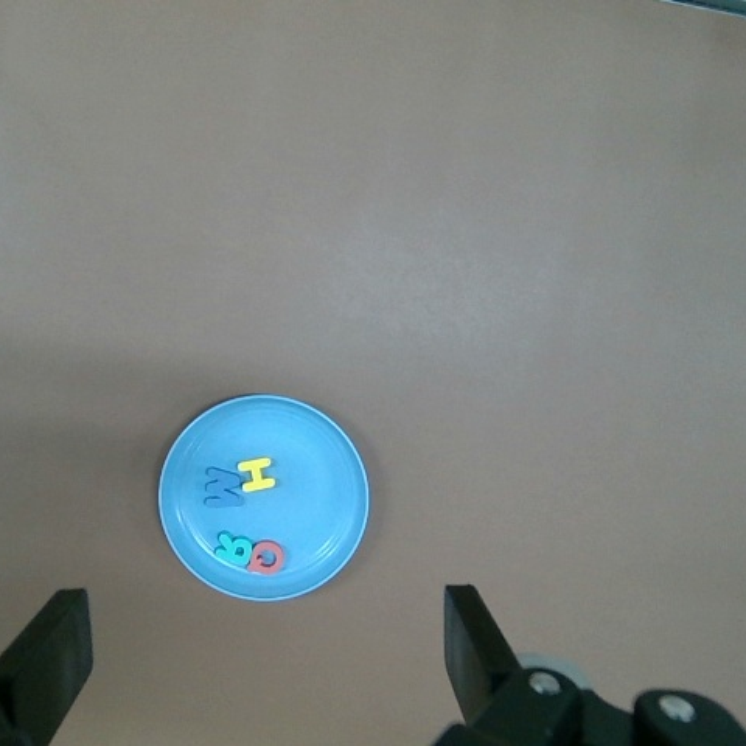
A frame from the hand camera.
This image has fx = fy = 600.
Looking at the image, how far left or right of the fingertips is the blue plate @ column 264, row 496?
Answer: Best guess: 0.03 metres to the left.
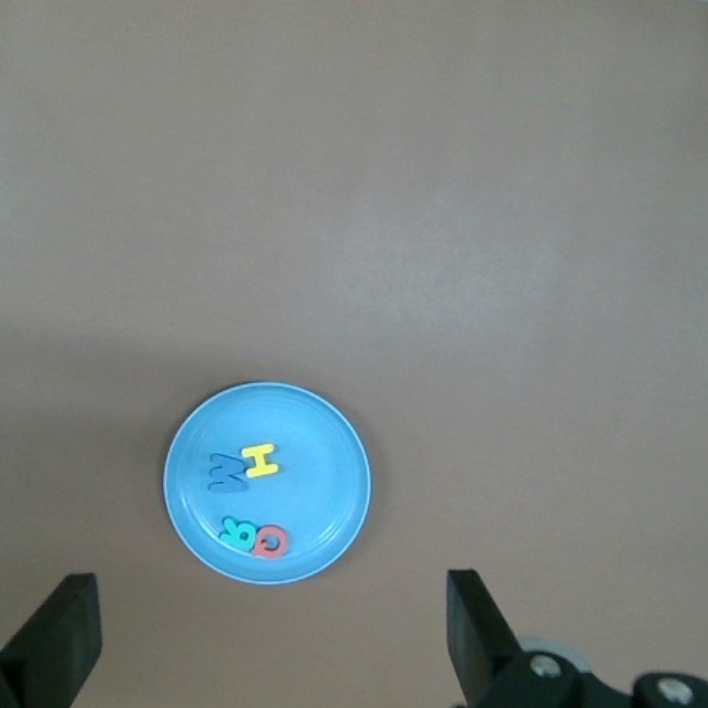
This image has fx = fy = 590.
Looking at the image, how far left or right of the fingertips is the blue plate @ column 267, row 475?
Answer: Best guess: 0.03 metres to the left.
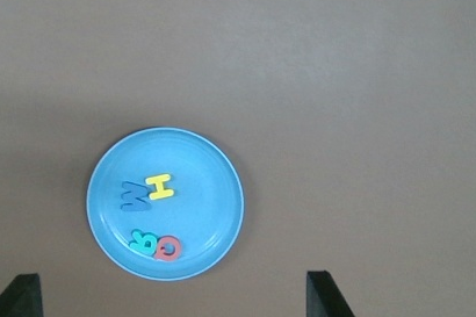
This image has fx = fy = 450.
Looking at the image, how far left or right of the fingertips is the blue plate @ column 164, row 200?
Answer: Best guess: 0.04 metres to the left.
